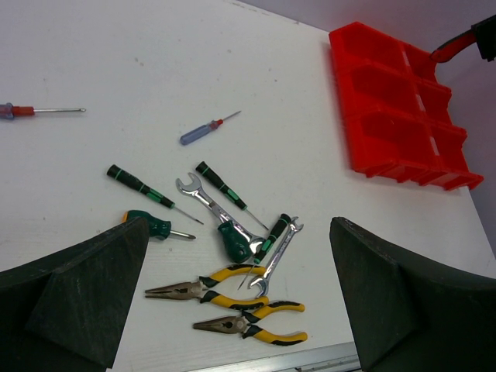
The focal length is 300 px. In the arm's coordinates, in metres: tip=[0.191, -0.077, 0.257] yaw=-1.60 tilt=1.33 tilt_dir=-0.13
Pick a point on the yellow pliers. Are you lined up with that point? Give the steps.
Yellow pliers: pixel (183, 291)
Spot straight below the gripper: (162, 285)
Offset right in the picture ≈ 0.025 m
Offset up in the picture ≈ -0.006 m
Picture right, in the arm's axes = (cos(yaw), sin(yaw)) = (cos(-1.60), sin(-1.60)) = (-0.029, -1.000)
Picture up, in the arm's axes = (-sin(yaw), cos(yaw)) = (1.000, -0.029)
Move = offset right × picture right + offset up × picture up = 0.025 × (-0.029, -1.000) + (-0.006) × (1.000, -0.029) = (-0.007, -0.025) m
Goal = tip + move = (0.191, -0.077) + (-0.007, -0.025) = (0.184, -0.102) m
Distance to move = √((-0.007)² + (-0.025)²) = 0.026 m
Lined up (within 0.02 m)? 0.026 ≥ 0.02, so no
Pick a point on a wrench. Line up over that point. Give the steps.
Wrench: pixel (260, 280)
Spot straight below the gripper: (162, 285)
Offset right in the picture ≈ 0.137 m
Offset up in the picture ≈ 0.013 m
Picture right, in the arm's axes = (cos(yaw), sin(yaw)) = (cos(-1.60), sin(-1.60)) = (-0.029, -1.000)
Picture up, in the arm's axes = (-sin(yaw), cos(yaw)) = (1.000, -0.029)
Move = offset right × picture right + offset up × picture up = 0.137 × (-0.029, -1.000) + 0.013 × (1.000, -0.029) = (0.009, -0.137) m
Goal = tip + move = (0.191, -0.077) + (0.009, -0.137) = (0.200, -0.214) m
Distance to move = √(0.009² + (-0.137)²) = 0.137 m
Lined up before moving (within 0.02 m)? 0.137 ≥ 0.02, so no
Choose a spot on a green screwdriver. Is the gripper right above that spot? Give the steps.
Green screwdriver: pixel (118, 173)
Spot straight below the gripper: (162, 285)
Offset right in the picture ≈ -0.076 m
Offset up in the picture ≈ 0.137 m
Picture right, in the arm's axes = (cos(yaw), sin(yaw)) = (cos(-1.60), sin(-1.60)) = (-0.029, -1.000)
Picture up, in the arm's axes = (-sin(yaw), cos(yaw)) = (1.000, -0.029)
Move = offset right × picture right + offset up × picture up = -0.076 × (-0.029, -1.000) + 0.137 × (1.000, -0.029) = (0.139, 0.072) m
Goal = tip + move = (0.191, -0.077) + (0.139, 0.072) = (0.330, -0.005) m
Distance to move = √(0.139² + 0.072²) = 0.157 m
Lined up (within 0.02 m)? 0.157 ≥ 0.02, so no
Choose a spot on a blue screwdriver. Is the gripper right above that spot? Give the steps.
Blue screwdriver: pixel (202, 131)
Spot straight below the gripper: (162, 285)
Offset right in the picture ≈ 0.034 m
Offset up in the picture ≈ 0.239 m
Picture right, in the arm's axes = (cos(yaw), sin(yaw)) = (cos(-1.60), sin(-1.60)) = (-0.029, -1.000)
Picture up, in the arm's axes = (-sin(yaw), cos(yaw)) = (1.000, -0.029)
Move = offset right × picture right + offset up × picture up = 0.034 × (-0.029, -1.000) + 0.239 × (1.000, -0.029) = (0.238, -0.041) m
Goal = tip + move = (0.191, -0.077) + (0.238, -0.041) = (0.429, -0.118) m
Distance to move = √(0.238² + (-0.041)²) = 0.242 m
Lined up (within 0.02 m)? 0.242 ≥ 0.02, so no
